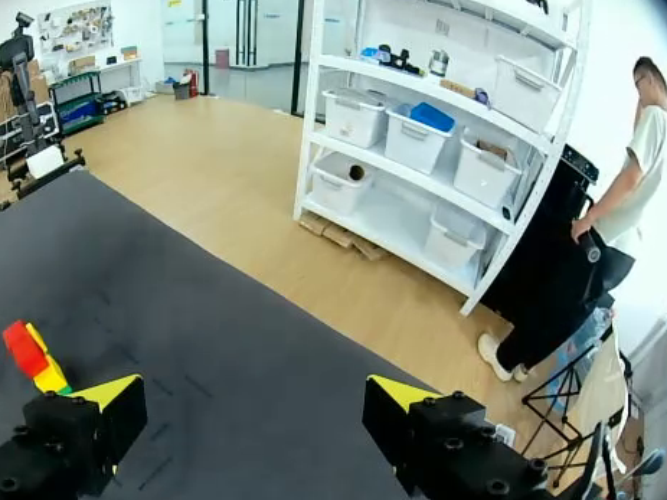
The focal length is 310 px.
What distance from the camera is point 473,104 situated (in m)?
1.005

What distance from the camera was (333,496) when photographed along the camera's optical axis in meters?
0.256

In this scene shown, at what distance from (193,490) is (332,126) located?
145.0 centimetres

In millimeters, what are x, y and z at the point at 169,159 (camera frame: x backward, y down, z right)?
(-2108, -760, -1270)

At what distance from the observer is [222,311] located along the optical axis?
40.8 centimetres

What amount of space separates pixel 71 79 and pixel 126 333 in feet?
11.905

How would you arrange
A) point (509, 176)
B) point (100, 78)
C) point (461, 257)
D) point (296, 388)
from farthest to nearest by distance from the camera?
point (100, 78)
point (461, 257)
point (509, 176)
point (296, 388)

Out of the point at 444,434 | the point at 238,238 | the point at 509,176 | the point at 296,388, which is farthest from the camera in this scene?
the point at 238,238

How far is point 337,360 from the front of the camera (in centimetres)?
39.1

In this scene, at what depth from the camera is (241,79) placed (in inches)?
127.23

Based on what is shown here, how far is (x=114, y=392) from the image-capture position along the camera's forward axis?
7.1 cm

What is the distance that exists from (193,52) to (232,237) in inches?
126.69

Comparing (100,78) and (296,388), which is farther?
(100,78)

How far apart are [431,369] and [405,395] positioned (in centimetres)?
127.8

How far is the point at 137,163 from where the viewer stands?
78.50 inches

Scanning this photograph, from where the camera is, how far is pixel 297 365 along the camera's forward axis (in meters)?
0.373

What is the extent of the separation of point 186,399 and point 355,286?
1.222 meters

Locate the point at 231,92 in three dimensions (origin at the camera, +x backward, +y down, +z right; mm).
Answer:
(-3386, -2050, -1196)

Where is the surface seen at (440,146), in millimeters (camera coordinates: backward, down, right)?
(-1183, -433, 464)

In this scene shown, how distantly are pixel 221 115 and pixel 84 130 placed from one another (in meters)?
1.657

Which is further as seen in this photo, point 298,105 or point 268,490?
point 298,105

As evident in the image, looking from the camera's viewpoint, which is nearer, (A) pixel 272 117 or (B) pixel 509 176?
(B) pixel 509 176

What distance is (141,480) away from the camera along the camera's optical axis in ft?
0.687
